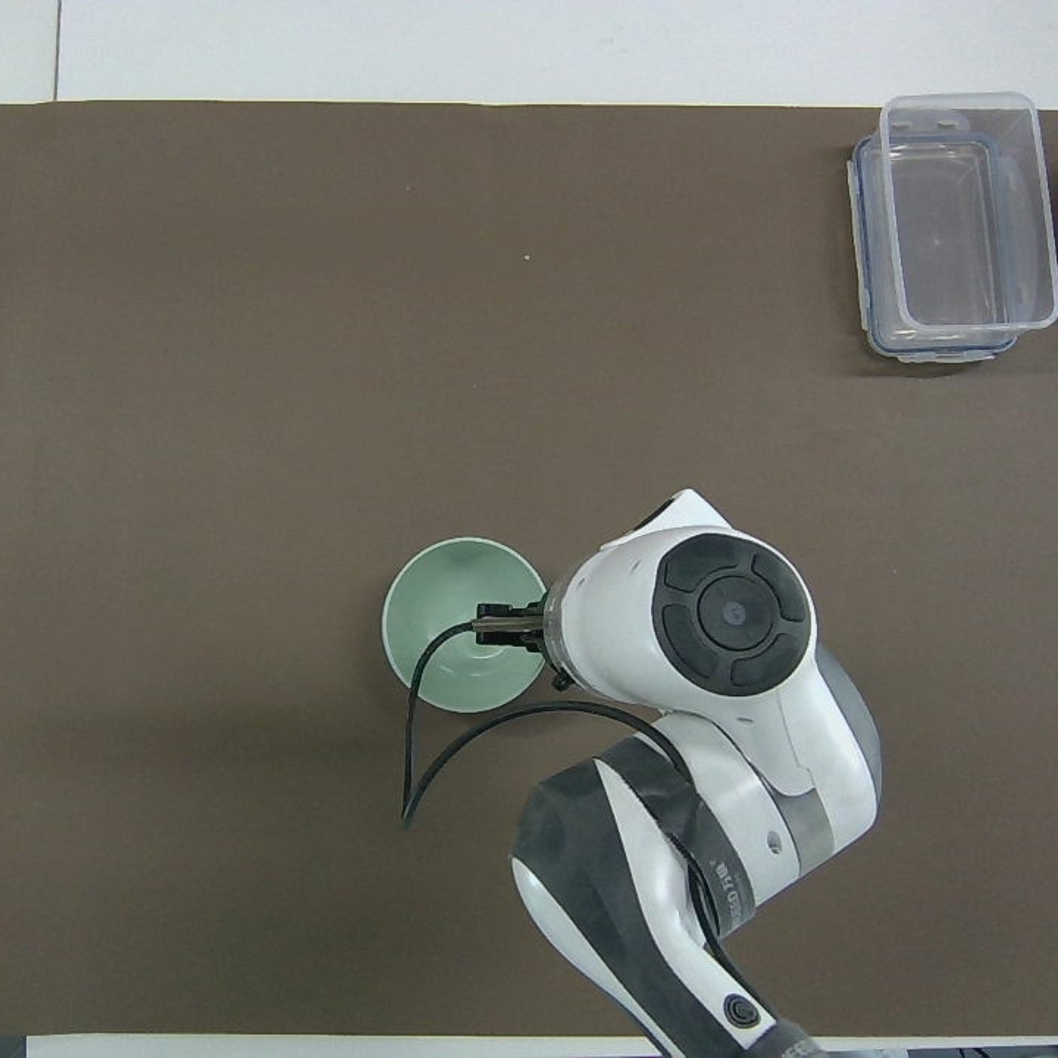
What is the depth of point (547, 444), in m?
0.871
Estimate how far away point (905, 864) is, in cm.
82.3
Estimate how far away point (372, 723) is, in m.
0.843
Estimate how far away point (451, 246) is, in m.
0.888
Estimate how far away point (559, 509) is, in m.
0.865
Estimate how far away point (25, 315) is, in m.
0.878
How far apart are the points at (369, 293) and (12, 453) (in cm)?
33.7
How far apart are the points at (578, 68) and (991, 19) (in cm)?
37.8
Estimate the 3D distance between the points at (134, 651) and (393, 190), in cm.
45.9
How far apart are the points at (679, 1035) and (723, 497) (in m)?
0.532
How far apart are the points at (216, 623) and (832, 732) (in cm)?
55.1
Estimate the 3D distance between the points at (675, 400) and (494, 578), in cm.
22.5
